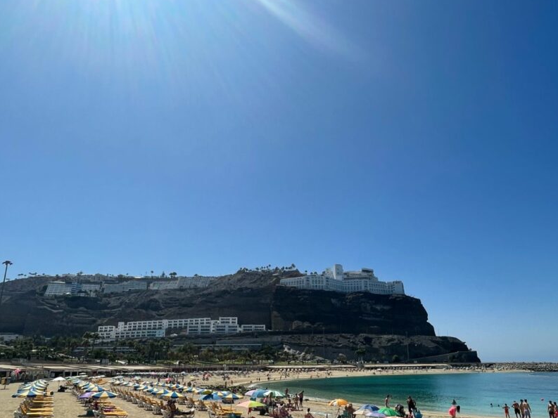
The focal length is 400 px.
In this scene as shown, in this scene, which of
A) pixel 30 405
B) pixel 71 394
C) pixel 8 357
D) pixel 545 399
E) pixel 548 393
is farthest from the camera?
pixel 8 357

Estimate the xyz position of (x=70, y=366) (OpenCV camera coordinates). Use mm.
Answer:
(-35206, 27039, 69503)

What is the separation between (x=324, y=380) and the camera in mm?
69494

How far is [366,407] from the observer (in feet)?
59.1

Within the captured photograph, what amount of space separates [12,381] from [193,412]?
114ft

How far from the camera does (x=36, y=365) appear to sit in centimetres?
6534

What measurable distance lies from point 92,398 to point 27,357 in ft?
211

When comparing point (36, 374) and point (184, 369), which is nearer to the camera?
point (36, 374)

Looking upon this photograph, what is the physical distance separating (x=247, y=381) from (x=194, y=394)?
2534 centimetres

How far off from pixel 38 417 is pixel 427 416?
22.1 m

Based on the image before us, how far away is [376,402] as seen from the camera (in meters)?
35.7

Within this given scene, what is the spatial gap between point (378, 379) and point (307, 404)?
165 feet

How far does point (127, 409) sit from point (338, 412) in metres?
12.7

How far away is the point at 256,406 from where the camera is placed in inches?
786

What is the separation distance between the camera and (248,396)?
25051mm

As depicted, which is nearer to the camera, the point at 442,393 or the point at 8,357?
the point at 442,393

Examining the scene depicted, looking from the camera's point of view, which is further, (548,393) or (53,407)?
(548,393)

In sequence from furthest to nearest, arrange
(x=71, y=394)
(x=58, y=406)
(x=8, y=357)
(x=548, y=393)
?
(x=8, y=357)
(x=548, y=393)
(x=71, y=394)
(x=58, y=406)

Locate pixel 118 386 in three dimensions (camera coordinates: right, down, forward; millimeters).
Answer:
(-16238, 18203, 41255)

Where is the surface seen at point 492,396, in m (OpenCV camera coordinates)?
(25.47, 22.49, 45.50)

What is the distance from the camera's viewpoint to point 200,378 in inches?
2397

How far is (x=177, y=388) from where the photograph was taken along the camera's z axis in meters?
32.9

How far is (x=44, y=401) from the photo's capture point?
22.5 meters
